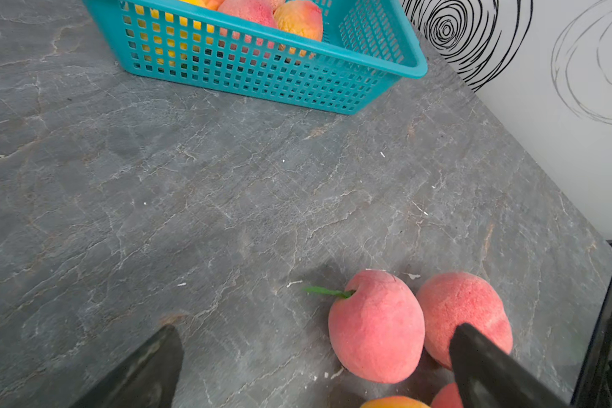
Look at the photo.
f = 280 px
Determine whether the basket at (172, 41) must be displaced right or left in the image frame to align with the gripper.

Right

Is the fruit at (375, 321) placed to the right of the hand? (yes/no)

Yes

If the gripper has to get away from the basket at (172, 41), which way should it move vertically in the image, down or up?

Down

